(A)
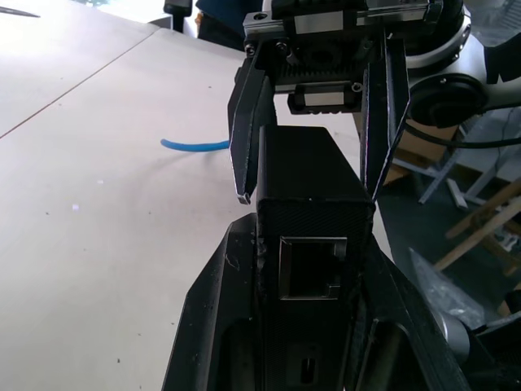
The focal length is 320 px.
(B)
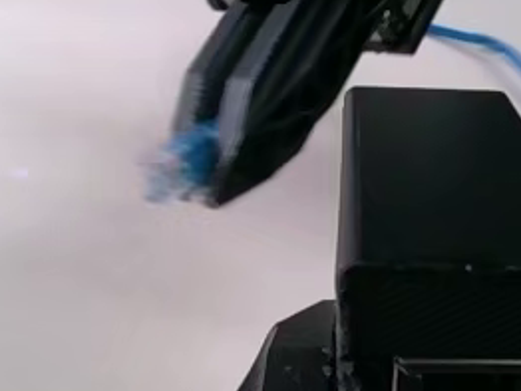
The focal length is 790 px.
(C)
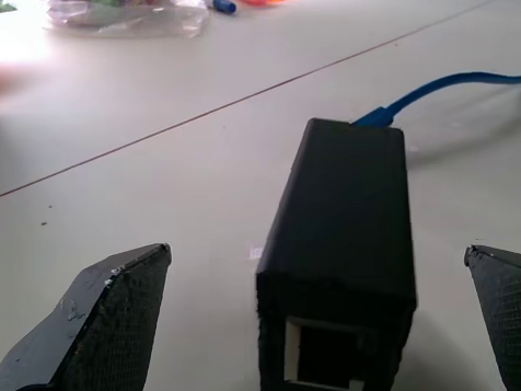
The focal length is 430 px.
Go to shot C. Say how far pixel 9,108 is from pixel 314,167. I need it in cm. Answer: ~25.8cm
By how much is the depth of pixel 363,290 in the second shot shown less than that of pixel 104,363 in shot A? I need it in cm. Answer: 11.1cm
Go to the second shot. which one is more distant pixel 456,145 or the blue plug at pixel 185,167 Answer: the blue plug at pixel 185,167
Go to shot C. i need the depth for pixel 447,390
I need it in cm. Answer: ~9.1cm
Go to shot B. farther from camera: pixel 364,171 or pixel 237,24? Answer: pixel 237,24
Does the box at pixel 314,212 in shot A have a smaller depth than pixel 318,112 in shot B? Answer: yes
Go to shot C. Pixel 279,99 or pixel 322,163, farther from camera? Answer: pixel 279,99
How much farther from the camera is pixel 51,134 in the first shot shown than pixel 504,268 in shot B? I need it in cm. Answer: 24.6cm
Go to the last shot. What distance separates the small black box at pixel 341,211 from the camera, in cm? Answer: ~7.5cm
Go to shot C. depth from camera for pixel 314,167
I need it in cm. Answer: ~8.8cm
